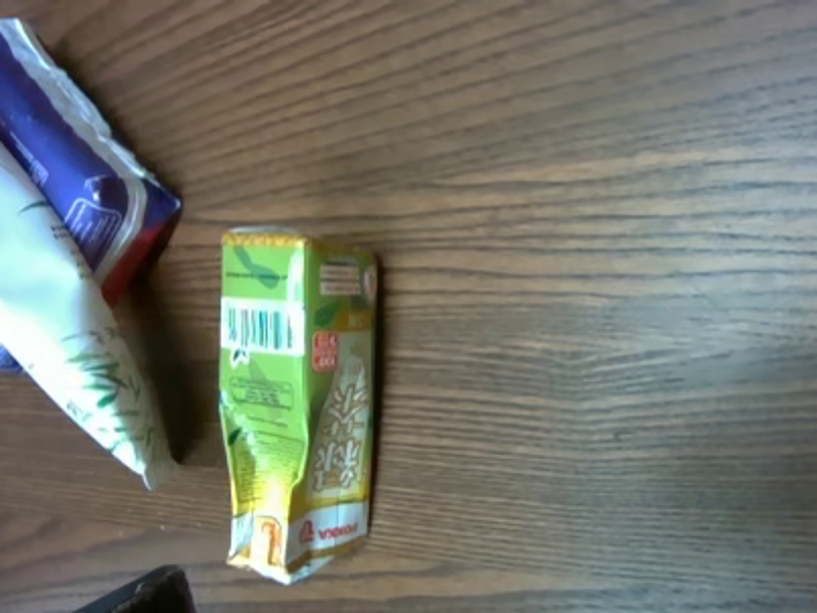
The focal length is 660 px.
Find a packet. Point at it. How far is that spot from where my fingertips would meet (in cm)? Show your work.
Where the fingertips would meet: pixel (507, 604), depth ≈ 9.5 cm
Packet: pixel (296, 366), depth ≈ 24.2 cm
Ahead = object depth − fingertip depth = 24.2 − 9.5 = 14.7 cm
Right of the fingertips ≈ -7.8 cm
Down from the fingertips ≈ -3.3 cm
Distance = √(ahead² + right² + down²) = √(14.7² + (-7.8)² + (-3.3)²) = 17.0 cm
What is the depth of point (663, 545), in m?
0.25
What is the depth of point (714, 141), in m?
0.23
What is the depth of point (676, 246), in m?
0.24
